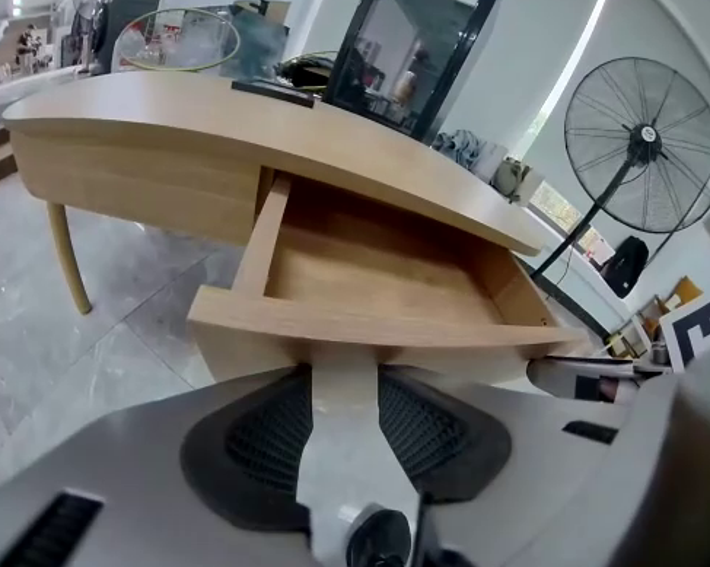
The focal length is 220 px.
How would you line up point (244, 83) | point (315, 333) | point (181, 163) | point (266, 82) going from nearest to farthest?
1. point (315, 333)
2. point (181, 163)
3. point (244, 83)
4. point (266, 82)

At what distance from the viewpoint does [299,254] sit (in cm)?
22.4

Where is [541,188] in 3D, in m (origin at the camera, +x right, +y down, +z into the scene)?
(1.408, -0.670, 1.269)

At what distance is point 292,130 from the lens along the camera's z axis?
183 millimetres

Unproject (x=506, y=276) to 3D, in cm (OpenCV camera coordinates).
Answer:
(22.8, -0.7, 29.6)

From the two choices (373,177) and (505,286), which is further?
(505,286)

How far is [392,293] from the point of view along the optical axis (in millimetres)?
242

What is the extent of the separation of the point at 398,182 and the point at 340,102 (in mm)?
666

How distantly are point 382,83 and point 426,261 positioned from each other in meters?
0.629

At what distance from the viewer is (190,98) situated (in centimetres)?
16.8

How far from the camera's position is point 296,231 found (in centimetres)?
24.4

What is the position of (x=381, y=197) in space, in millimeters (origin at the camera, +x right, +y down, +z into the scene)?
(22, -72, 174)

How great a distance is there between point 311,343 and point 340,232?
205 mm

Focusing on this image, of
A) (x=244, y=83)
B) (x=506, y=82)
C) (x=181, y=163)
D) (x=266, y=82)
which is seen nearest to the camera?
(x=181, y=163)

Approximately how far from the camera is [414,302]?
0.247 m

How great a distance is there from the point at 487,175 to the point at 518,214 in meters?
1.030

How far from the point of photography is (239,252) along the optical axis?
2.073 feet

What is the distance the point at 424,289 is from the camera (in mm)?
269

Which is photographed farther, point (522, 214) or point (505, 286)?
point (522, 214)

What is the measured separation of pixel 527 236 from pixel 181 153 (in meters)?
0.430

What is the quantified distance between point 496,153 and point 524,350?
1.449 metres

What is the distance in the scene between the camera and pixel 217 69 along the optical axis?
74.7cm

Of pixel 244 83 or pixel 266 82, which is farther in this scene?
pixel 266 82
